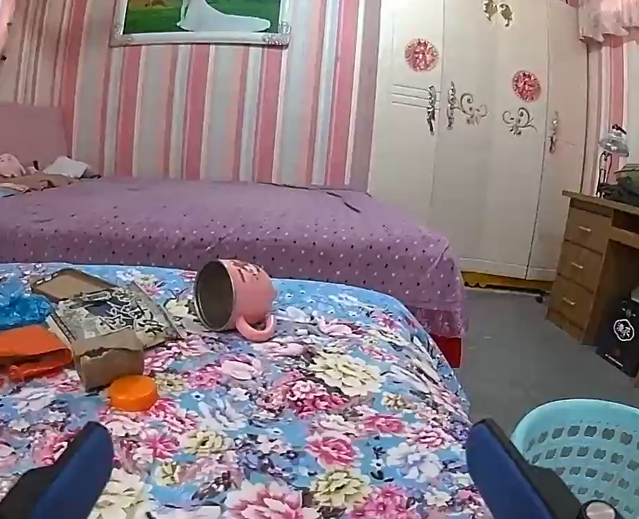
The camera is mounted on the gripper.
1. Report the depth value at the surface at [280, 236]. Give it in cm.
approximately 114.4 cm
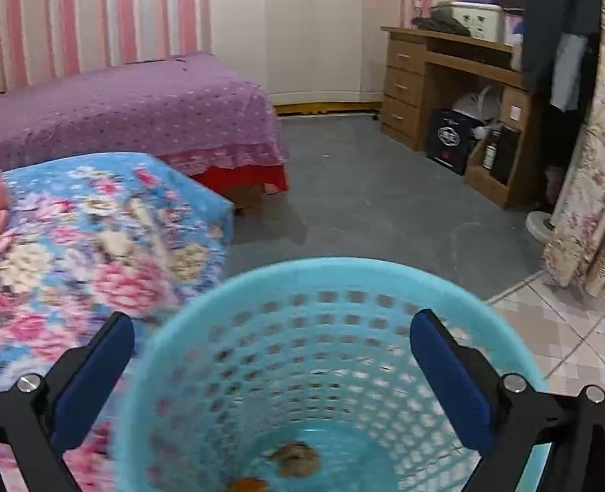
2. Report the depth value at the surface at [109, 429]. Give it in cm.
approximately 13.9 cm
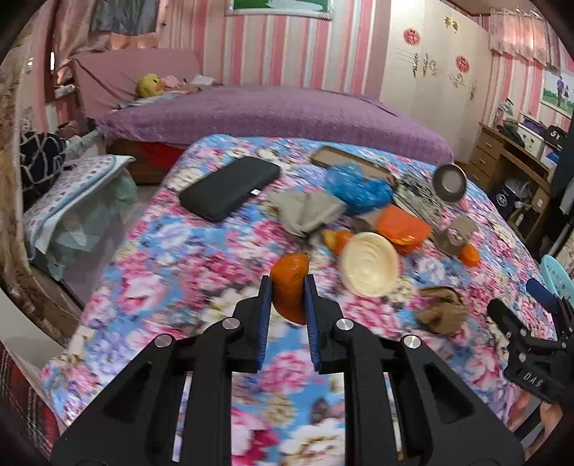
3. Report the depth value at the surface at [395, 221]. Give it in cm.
approximately 23.5 cm
